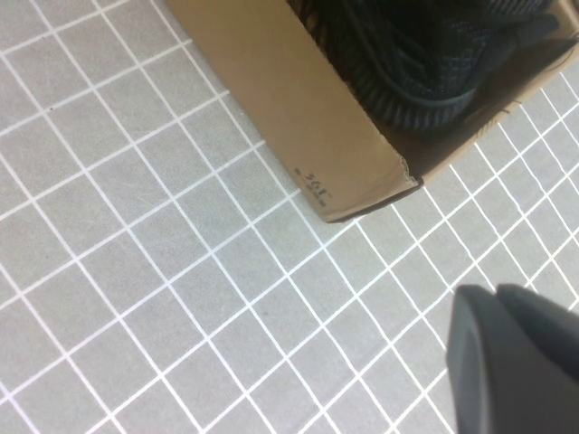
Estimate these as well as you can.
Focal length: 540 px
distance from camera to pixel (413, 241): 47cm
pixel (525, 367) range from camera: 8cm
measured distance pixel (52, 372) to pixel (116, 260): 8cm
depth reading for pixel (319, 420): 40cm
depth at pixel (221, 211): 41cm
